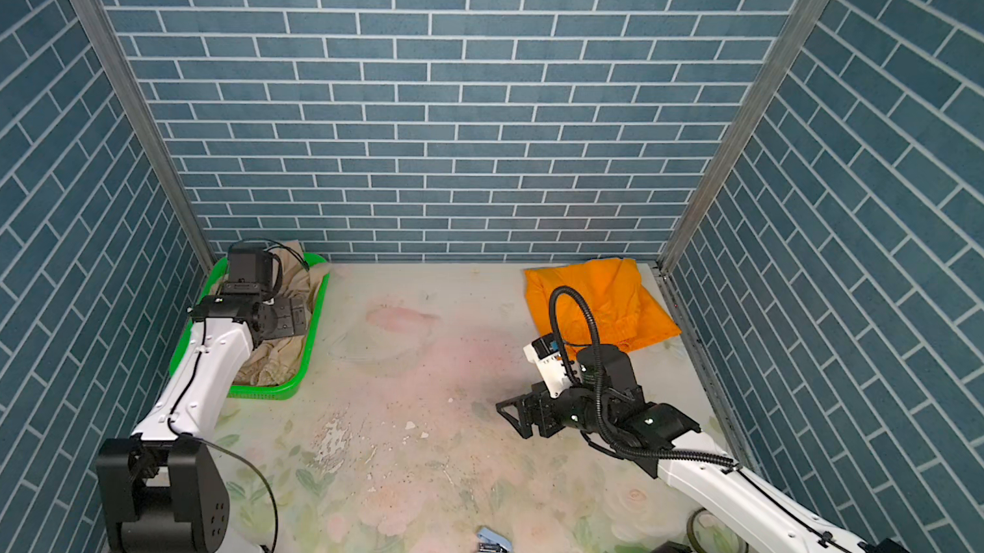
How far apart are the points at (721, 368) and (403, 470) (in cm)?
74.2
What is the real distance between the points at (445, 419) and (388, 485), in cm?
17.4
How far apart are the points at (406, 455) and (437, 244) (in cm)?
56.0
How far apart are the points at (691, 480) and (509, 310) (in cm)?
65.5
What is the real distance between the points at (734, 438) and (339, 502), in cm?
81.2
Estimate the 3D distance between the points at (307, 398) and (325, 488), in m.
0.195
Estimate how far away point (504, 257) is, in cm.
128.5
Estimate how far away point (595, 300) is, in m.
1.132
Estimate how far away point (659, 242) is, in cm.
124.4
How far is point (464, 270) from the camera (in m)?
1.248
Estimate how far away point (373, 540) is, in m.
0.818
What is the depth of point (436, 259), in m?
1.288
